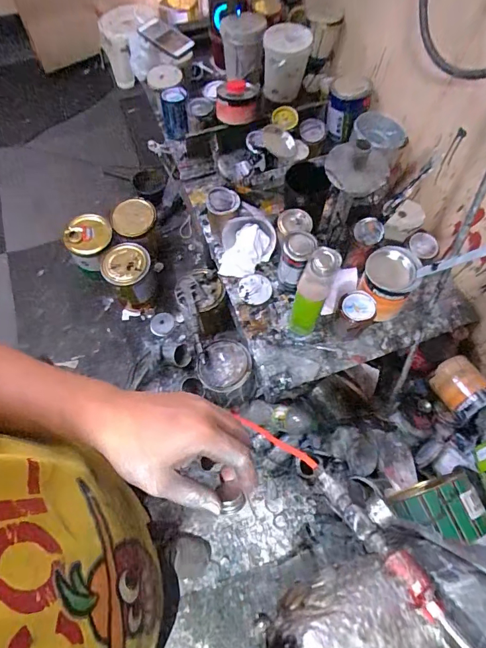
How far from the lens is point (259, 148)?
991 millimetres

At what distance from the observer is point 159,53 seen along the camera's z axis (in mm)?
1114

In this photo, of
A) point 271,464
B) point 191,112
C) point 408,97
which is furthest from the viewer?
point 271,464

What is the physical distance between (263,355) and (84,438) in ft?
1.868

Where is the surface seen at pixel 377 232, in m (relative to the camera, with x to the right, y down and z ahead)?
(0.291, -0.198, 0.882)

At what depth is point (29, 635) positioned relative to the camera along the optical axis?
0.228 metres

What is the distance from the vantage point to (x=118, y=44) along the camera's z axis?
2.063 m

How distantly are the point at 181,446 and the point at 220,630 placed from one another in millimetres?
1097

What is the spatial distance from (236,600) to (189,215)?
4.420 feet

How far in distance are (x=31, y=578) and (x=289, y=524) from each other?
43.96 inches

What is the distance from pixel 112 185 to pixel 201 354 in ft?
3.693

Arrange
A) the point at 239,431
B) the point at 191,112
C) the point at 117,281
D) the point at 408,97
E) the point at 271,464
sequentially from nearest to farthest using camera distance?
1. the point at 239,431
2. the point at 408,97
3. the point at 191,112
4. the point at 271,464
5. the point at 117,281

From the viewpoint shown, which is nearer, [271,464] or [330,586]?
[330,586]

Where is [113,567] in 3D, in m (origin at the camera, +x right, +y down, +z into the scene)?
(-0.100, 0.187, 0.315)

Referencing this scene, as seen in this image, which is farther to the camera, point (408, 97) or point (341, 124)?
point (341, 124)

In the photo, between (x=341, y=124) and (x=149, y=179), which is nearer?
(x=341, y=124)

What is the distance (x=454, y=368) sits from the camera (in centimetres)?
94.5

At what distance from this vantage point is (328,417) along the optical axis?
113.6cm

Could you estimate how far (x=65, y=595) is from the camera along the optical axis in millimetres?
265

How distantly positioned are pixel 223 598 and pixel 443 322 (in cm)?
96.5

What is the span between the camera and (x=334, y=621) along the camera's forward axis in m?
0.400

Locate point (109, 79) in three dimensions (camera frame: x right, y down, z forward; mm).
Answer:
(-690, -1265, 2114)

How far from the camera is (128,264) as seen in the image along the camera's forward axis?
1394mm
